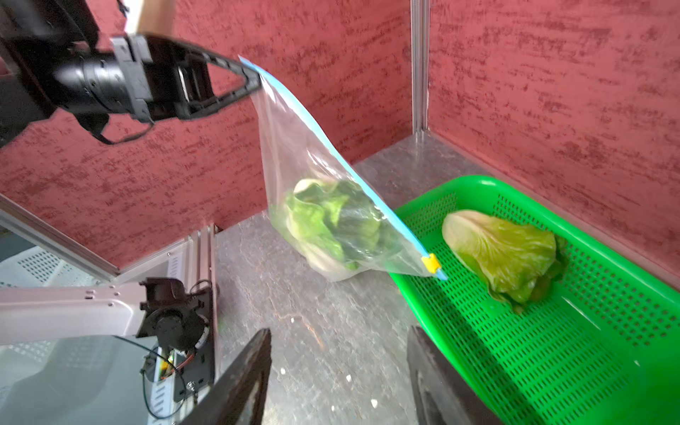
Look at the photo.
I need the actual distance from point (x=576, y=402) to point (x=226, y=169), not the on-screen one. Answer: 76.4cm
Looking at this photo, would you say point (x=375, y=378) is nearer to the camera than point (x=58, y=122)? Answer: yes
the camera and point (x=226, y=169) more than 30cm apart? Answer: yes
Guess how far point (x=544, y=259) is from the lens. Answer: 31.9cm
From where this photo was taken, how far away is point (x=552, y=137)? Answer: 45.6cm
